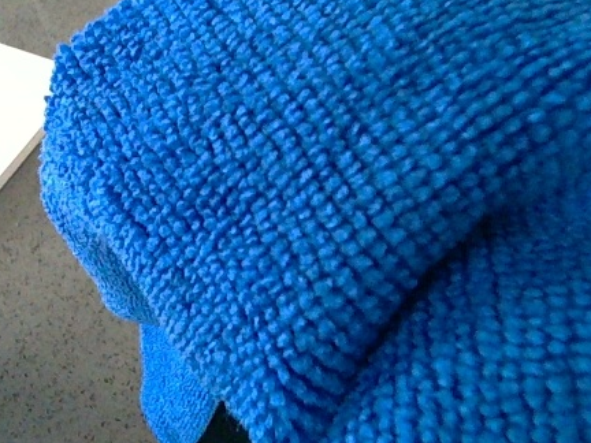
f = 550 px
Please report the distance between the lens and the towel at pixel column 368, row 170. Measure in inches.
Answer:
2.3in
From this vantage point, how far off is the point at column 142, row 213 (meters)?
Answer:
0.064m
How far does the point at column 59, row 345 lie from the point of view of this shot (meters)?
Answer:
0.311m
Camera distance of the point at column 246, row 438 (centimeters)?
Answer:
6.5cm
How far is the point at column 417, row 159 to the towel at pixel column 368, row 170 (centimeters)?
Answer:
0.5cm
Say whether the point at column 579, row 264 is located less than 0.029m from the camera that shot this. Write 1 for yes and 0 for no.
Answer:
0
